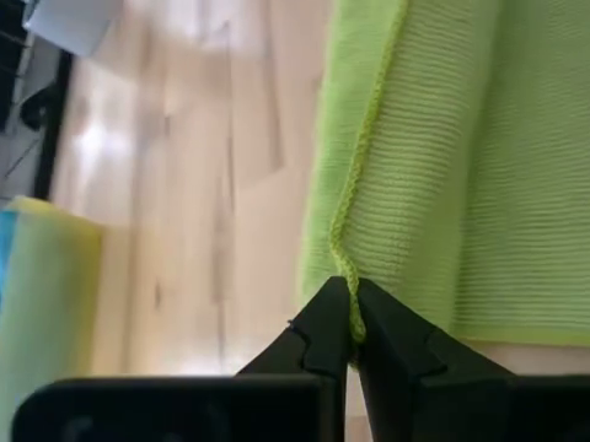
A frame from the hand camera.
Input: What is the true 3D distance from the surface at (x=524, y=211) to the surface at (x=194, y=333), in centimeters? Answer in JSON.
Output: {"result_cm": 20.3}
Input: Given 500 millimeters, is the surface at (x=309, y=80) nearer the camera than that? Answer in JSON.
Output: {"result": true}
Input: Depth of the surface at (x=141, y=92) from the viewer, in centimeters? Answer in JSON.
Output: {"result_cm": 40.5}
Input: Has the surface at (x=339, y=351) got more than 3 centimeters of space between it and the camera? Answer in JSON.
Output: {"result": true}
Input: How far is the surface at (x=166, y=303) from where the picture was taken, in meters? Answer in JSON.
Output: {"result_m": 0.286}
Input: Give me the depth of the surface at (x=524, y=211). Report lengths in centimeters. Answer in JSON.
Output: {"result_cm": 13.1}
